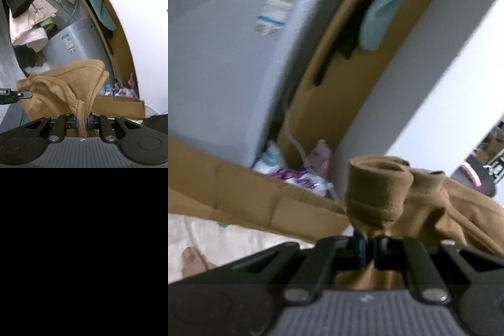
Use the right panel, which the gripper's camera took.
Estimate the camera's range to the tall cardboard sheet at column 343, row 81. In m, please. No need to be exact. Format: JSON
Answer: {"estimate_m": 0.76}
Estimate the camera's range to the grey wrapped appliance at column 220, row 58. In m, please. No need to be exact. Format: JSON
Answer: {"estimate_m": 0.48}
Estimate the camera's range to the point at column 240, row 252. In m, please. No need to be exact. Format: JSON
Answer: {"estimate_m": 0.61}
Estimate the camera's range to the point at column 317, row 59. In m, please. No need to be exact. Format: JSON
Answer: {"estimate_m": 0.67}
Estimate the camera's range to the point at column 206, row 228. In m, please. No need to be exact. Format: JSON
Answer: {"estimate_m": 0.60}
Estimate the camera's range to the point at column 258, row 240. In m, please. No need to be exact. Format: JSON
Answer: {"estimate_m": 0.66}
